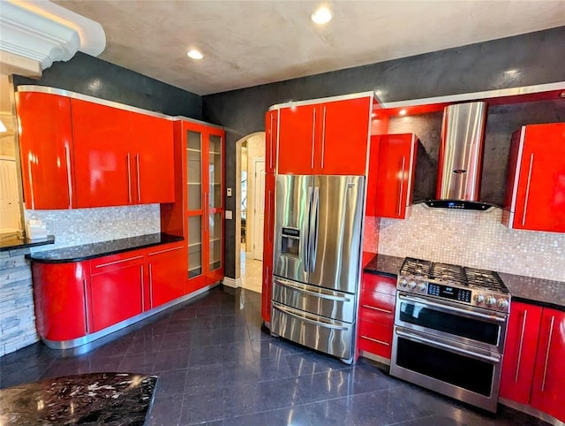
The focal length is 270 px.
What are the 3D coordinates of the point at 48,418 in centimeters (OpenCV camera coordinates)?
(-79, 69, 92)

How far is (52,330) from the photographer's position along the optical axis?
2.66 m

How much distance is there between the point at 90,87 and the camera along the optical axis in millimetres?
3041

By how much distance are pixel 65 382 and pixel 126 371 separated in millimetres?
1637

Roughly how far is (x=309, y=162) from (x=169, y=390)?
7.63ft

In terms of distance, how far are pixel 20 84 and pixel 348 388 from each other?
404 centimetres

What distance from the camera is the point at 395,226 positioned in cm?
299

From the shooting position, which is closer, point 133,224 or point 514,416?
point 514,416

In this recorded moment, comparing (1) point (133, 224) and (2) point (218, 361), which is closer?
(2) point (218, 361)

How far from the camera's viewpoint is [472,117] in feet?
7.58

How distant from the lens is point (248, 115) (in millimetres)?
3977

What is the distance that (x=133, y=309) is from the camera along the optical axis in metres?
3.14

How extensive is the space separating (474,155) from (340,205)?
1192mm

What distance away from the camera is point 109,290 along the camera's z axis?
2.90 m

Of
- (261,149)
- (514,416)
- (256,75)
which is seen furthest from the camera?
(261,149)

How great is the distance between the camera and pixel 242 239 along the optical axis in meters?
6.52

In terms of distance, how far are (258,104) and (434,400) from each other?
3798 millimetres

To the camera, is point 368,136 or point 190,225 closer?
point 368,136

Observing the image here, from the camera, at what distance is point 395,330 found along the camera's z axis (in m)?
2.44

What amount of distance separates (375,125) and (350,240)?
1.09 m

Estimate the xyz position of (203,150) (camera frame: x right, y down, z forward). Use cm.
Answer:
(-113, -89, 393)

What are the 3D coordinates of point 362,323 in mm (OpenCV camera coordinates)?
(780, 1072, 2682)

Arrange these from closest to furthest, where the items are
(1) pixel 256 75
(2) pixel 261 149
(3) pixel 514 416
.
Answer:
(3) pixel 514 416
(1) pixel 256 75
(2) pixel 261 149
